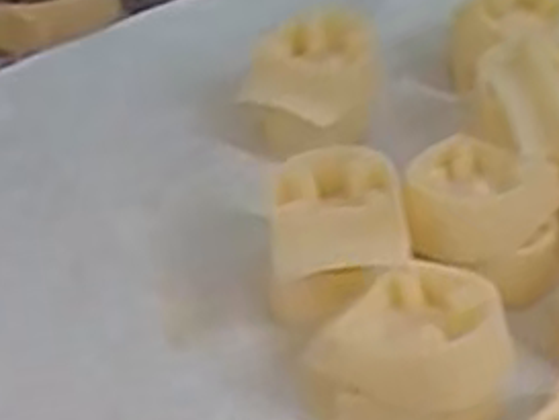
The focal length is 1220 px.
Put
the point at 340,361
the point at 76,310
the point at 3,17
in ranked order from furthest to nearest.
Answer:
the point at 3,17
the point at 76,310
the point at 340,361

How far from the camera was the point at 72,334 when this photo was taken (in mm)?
420

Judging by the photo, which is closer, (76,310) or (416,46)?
(76,310)

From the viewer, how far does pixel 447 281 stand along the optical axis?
40.1cm

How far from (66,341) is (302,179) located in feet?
0.352

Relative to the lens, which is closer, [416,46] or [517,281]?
[517,281]

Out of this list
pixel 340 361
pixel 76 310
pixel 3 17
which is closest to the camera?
pixel 340 361

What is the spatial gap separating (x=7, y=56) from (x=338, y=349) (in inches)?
10.51

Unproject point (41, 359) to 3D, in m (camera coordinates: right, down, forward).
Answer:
(-0.080, 0.050, 0.409)

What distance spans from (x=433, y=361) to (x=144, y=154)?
0.593 feet

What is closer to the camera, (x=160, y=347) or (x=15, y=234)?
(x=160, y=347)

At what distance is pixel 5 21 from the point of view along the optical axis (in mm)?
571

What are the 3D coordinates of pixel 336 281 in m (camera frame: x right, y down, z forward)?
(0.020, 0.024, 0.413)

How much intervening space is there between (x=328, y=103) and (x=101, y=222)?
111 mm

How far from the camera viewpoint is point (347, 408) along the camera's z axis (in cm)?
38.4

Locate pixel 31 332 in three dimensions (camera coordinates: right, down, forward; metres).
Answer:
(-0.085, 0.042, 0.420)

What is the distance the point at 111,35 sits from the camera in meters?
0.597

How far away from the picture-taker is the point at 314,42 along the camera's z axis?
53.2cm

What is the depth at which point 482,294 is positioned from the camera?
1.270 ft

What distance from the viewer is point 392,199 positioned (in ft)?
1.343

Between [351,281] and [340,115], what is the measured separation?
121 mm

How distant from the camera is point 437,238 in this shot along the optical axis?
426mm

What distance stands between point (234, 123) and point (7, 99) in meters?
0.102
